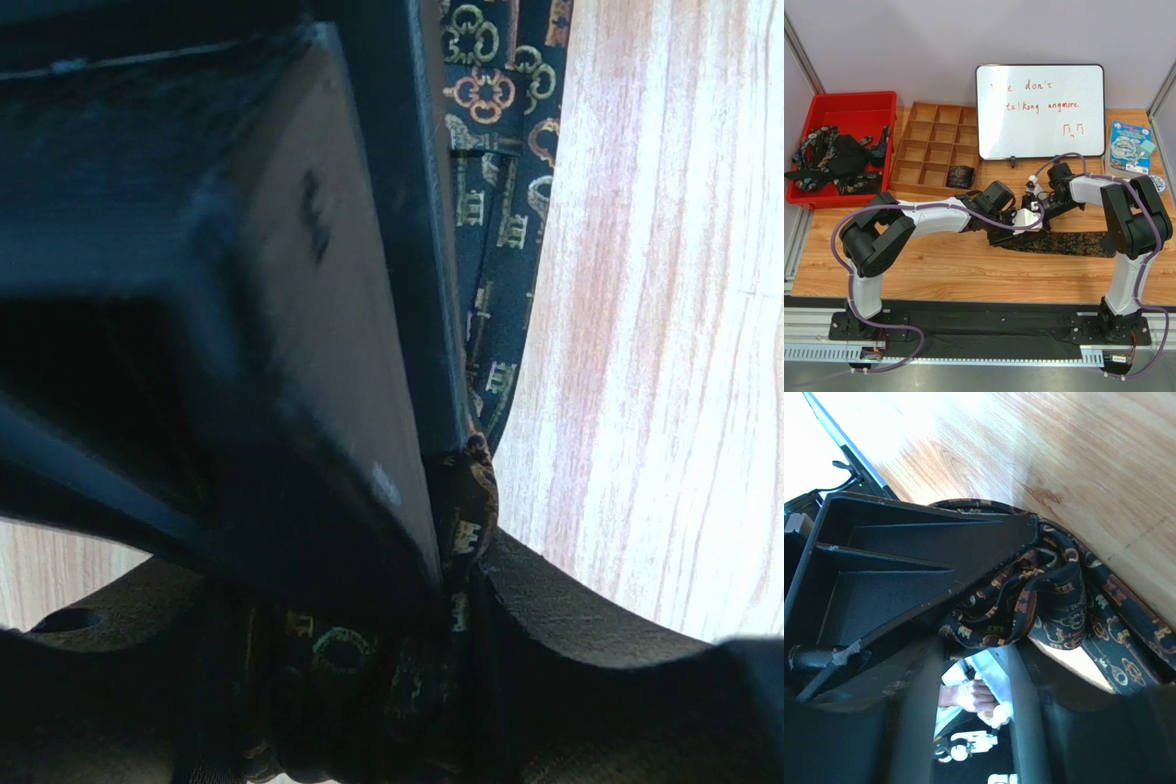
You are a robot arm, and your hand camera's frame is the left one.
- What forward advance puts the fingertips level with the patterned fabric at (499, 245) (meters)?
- The patterned fabric at (499, 245): 0.029 meters.
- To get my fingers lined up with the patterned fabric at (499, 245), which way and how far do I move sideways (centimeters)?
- Around 2.8 centimeters to the right.
